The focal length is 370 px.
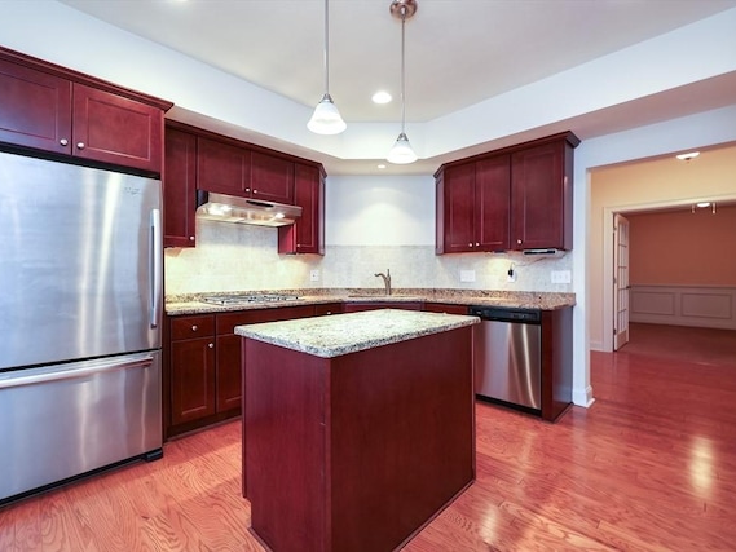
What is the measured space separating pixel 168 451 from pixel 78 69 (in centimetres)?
243

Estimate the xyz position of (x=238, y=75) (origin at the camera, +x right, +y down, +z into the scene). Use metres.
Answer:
(-1.01, -1.56, 2.87)

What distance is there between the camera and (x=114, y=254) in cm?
211

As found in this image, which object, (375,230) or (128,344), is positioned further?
(375,230)

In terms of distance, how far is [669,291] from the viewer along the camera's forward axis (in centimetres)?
800

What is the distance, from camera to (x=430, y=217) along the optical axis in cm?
437

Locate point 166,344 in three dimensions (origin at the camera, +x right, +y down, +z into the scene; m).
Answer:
(-1.37, 0.46, 2.49)

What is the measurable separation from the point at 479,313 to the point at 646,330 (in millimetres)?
6029

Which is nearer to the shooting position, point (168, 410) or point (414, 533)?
point (414, 533)

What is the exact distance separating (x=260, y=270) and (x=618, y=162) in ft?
11.0

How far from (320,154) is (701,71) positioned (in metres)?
2.80

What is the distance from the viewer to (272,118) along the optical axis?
3139 mm

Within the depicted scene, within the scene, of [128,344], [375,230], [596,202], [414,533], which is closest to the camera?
[414,533]

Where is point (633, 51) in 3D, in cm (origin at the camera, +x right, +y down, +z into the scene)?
(174, -148, 251)

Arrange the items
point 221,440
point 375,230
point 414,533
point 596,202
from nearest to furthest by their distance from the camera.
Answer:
point 414,533 < point 221,440 < point 375,230 < point 596,202

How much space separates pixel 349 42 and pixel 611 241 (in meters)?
4.71

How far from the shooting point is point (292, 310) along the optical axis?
3227 millimetres

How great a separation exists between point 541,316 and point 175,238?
2890 mm

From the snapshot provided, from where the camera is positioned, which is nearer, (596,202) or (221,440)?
(221,440)

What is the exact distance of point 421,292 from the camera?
437 cm

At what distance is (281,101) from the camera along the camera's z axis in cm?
321

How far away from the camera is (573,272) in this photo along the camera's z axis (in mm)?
3376

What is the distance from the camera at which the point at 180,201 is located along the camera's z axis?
2826 mm
